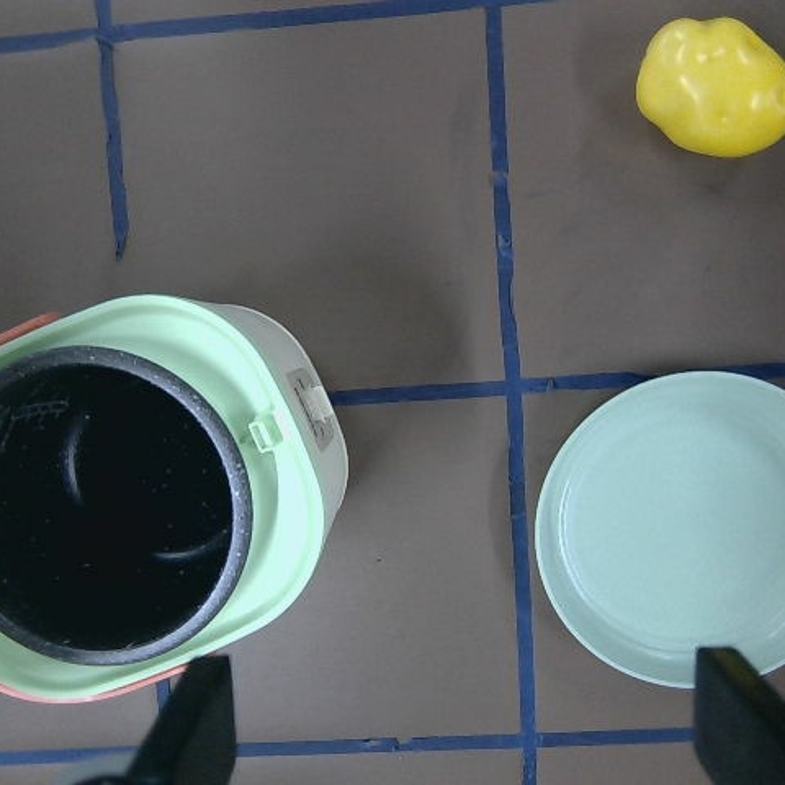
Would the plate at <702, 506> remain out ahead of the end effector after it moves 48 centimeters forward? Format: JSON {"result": false}
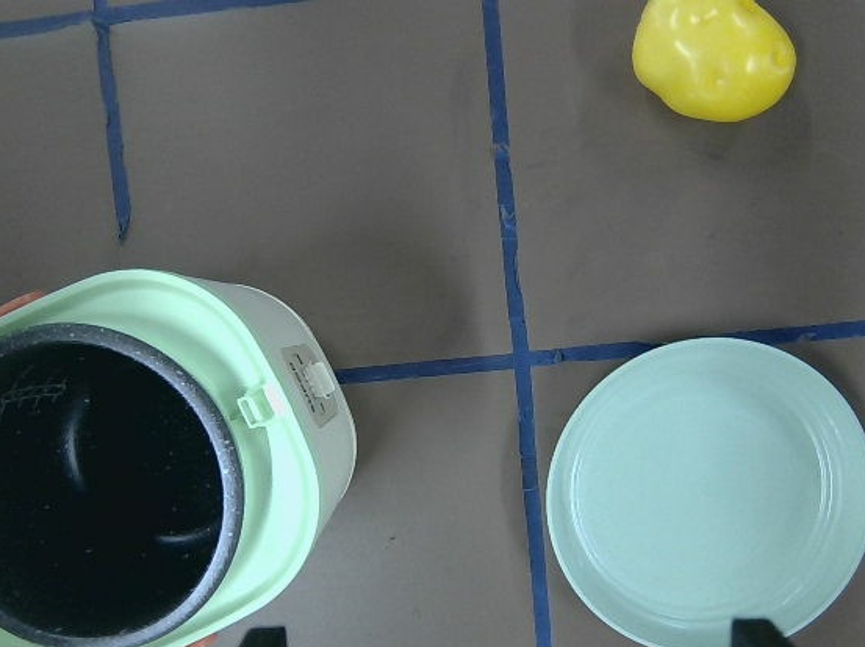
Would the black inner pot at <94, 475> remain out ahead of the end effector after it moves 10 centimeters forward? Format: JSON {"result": true}
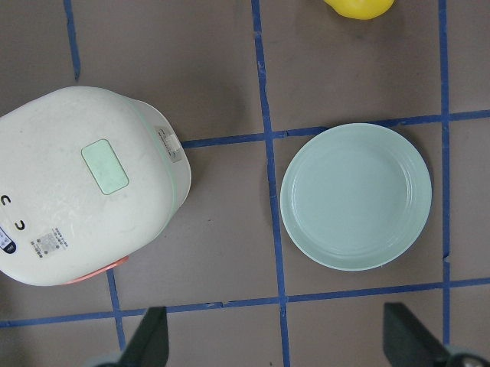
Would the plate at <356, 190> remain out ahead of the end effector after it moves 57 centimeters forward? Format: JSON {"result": false}
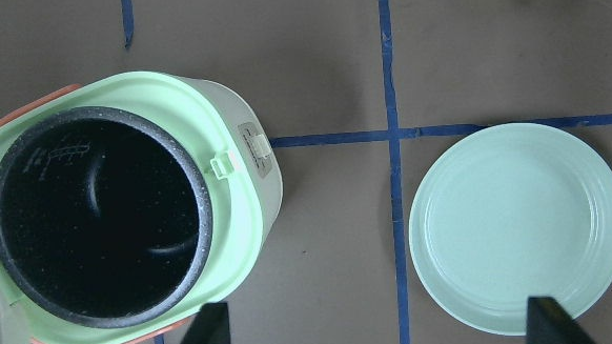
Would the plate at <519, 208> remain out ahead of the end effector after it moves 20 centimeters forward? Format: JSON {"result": true}
